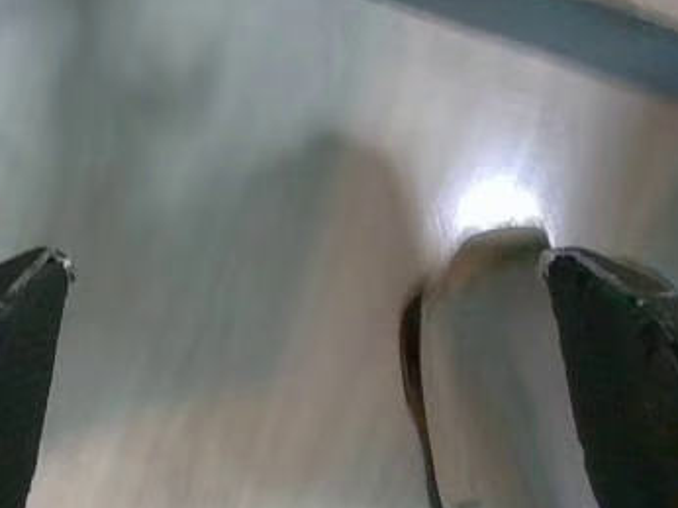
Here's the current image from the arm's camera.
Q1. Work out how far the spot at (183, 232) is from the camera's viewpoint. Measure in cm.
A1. 58.9 centimeters.

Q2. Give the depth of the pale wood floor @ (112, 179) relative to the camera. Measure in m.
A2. 0.587 meters.

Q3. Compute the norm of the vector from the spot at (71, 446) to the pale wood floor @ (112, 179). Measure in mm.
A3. 210 millimeters.

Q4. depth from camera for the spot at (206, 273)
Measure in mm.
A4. 592 millimeters.

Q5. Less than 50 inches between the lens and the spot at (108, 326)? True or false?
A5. True.

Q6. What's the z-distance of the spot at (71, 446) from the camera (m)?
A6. 0.607 meters.

